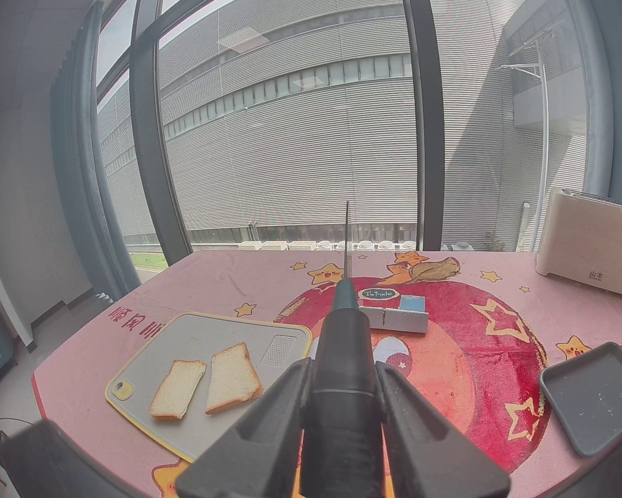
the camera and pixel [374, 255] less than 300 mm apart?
No.
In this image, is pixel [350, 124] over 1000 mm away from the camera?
No.
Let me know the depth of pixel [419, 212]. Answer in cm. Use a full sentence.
In this image, the depth of pixel [419, 212] is roughly 78.5 cm.
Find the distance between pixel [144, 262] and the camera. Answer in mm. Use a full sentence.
Pixel [144, 262] lies at roughly 1841 mm from the camera.
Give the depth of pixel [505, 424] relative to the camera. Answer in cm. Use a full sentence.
The camera sees pixel [505, 424] at a depth of 10.9 cm.
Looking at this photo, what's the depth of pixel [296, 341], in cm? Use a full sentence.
From the lens, pixel [296, 341] is about 26.6 cm away.
